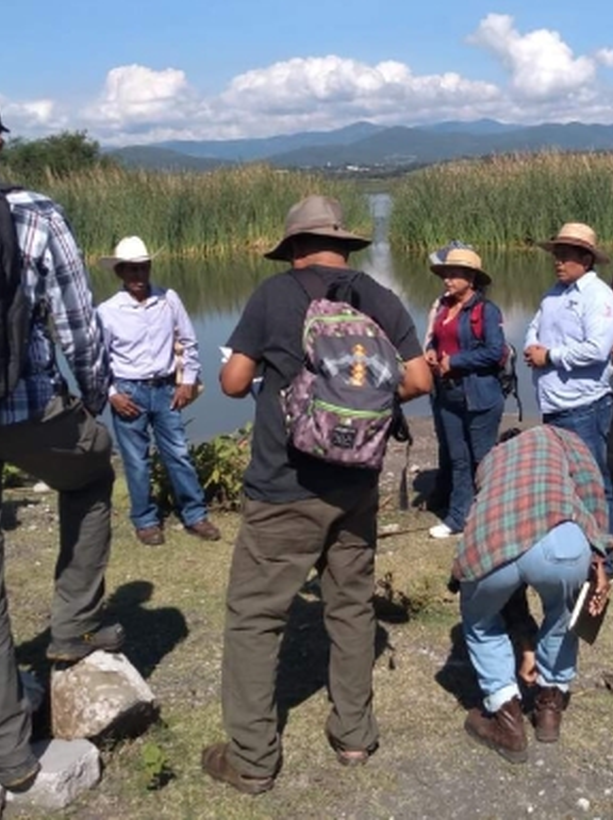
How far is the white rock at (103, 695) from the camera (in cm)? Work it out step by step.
Endpoints: (48, 702), (156, 702)
True span ≈ 34.4 cm
Apparent span = 156 - 48 = 108 px
Focal length ≈ 1000 px
Depth = focal length · true span / apparent span = 1000 · 34.4 / 108 = 318.5 cm
